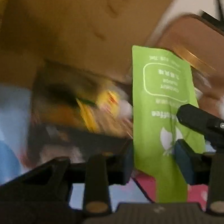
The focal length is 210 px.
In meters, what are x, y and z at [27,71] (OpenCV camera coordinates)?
(-0.160, -0.069, 0.360)

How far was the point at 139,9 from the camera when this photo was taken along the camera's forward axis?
0.349 metres

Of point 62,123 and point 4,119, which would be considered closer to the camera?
point 62,123

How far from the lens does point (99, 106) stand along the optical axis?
300 millimetres

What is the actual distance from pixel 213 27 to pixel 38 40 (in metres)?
0.370

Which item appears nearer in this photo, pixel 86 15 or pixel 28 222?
pixel 28 222

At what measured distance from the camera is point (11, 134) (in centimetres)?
25.4

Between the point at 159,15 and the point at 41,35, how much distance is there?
8.92 inches

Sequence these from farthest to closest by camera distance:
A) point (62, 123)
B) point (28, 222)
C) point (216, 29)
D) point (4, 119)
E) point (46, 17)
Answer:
point (216, 29), point (46, 17), point (4, 119), point (62, 123), point (28, 222)

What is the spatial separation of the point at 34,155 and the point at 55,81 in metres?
0.107

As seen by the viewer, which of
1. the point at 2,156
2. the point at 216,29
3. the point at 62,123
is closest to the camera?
the point at 62,123

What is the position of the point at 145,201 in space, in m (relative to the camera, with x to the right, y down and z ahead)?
(0.041, 0.125, 0.272)

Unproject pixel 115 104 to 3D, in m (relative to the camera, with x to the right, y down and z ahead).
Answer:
(0.005, -0.010, 0.321)

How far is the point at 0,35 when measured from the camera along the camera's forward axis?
0.309 meters

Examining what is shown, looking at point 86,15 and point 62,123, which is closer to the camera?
point 62,123

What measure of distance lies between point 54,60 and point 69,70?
0.348 feet

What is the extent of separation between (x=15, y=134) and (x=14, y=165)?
0.048 m

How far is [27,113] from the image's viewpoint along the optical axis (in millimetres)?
296

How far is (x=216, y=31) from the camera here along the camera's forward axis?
412mm

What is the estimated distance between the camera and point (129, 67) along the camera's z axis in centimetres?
44.6

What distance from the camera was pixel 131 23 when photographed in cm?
37.0

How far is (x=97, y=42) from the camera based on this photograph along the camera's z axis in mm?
382
